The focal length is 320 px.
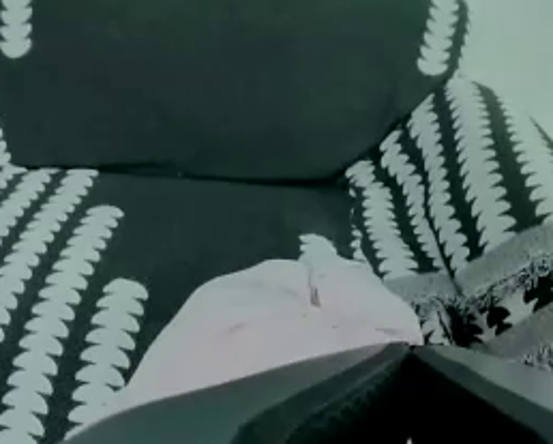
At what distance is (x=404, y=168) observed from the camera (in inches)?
16.31

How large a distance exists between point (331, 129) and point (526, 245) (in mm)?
279

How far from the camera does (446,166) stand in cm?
33.1

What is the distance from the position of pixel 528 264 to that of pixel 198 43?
404 mm

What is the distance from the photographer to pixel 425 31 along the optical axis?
1.123ft

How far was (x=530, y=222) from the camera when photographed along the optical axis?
22.0 centimetres

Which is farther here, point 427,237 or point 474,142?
point 427,237

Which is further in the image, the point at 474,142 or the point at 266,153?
the point at 266,153

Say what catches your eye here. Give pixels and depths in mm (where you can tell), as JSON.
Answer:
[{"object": "cloth", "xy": [260, 322]}, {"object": "dark backrest", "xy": [189, 50], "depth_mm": 353}]

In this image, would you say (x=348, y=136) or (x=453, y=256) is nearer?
(x=453, y=256)

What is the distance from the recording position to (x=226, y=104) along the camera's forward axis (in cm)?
38.9

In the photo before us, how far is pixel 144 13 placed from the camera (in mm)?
328

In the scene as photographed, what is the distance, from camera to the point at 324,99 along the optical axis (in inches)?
15.30

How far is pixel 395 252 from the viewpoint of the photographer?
359mm

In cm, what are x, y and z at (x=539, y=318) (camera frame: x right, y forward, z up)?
(20.3, 19.9, -8.7)

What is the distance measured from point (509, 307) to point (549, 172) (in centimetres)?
13.9

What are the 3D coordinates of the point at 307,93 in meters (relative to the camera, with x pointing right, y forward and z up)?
(0.032, 0.384, 0.157)

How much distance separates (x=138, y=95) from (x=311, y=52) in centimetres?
21.0
